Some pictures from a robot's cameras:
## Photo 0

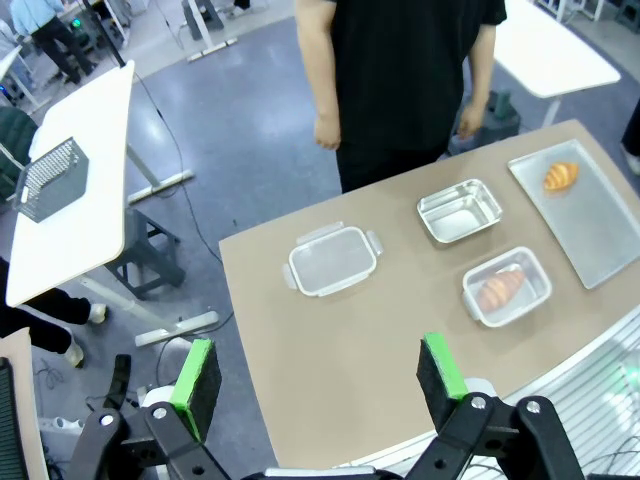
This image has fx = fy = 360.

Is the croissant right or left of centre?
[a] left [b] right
[b] right

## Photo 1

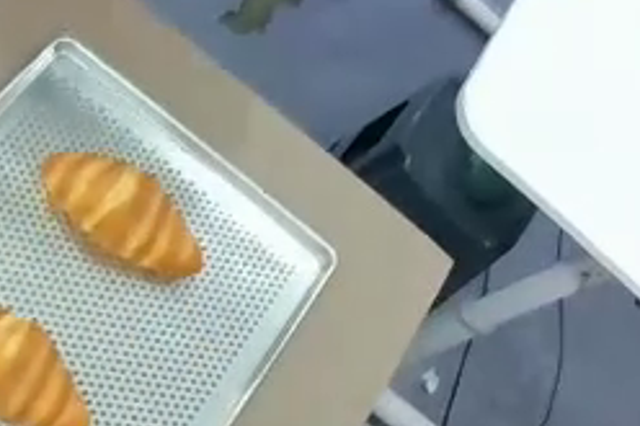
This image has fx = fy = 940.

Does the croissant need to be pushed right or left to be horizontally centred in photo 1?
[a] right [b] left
[a] right

